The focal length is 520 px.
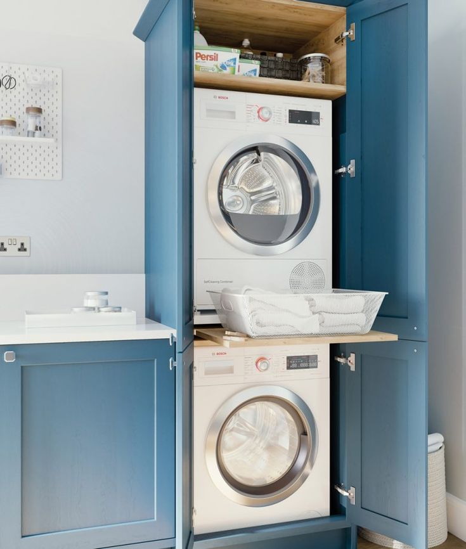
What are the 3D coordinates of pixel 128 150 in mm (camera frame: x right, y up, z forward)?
(-505, 599, 2494)

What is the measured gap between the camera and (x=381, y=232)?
2090 millimetres

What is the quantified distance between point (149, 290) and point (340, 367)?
90 centimetres

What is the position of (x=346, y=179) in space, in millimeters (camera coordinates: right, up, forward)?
(483, 403, 2197)

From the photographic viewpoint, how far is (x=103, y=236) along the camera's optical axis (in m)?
2.47

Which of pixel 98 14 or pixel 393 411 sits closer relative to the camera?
pixel 393 411

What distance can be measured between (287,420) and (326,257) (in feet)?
2.31

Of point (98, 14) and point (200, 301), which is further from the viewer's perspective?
point (98, 14)

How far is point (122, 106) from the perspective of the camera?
2.48 metres

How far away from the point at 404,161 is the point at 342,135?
343 mm

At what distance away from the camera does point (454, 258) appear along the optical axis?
7.75 ft

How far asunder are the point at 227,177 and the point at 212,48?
53 centimetres

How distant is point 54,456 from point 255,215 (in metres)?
1.17

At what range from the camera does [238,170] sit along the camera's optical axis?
212 cm

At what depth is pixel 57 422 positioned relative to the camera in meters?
1.73

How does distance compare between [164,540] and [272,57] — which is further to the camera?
[272,57]

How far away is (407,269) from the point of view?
199 cm

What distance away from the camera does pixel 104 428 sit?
69.8 inches

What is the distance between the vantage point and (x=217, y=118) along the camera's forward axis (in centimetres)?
207

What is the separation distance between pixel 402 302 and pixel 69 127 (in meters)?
1.69

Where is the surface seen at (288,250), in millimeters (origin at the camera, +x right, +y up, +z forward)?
(230, 102, 2152)
